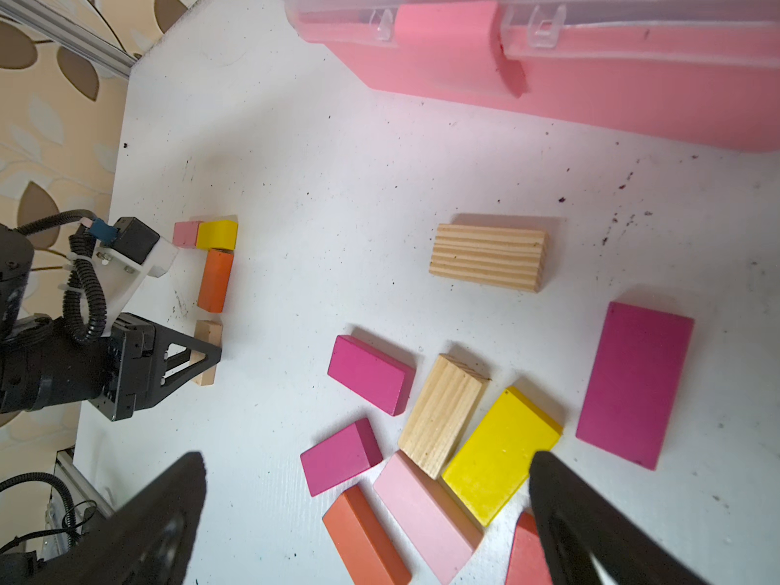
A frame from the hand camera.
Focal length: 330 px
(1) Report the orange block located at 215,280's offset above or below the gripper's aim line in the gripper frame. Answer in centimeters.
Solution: 5.6 centimeters down
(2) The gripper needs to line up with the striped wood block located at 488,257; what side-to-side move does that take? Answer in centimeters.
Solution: 6.9 centimeters right
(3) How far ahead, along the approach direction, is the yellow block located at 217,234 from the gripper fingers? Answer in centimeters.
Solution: approx. 27.4 centimeters
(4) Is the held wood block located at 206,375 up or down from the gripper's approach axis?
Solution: down
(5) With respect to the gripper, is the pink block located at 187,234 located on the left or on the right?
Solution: left
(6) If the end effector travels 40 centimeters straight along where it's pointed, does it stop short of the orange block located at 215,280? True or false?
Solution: false
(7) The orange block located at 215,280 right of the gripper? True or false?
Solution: false
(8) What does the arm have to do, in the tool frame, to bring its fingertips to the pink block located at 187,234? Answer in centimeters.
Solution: 20.9 centimeters left, 3.2 centimeters down, 30.8 centimeters forward
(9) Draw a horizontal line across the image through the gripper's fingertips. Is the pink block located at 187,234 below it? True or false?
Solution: false
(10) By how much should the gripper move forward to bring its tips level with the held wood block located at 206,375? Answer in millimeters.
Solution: approx. 197 millimeters
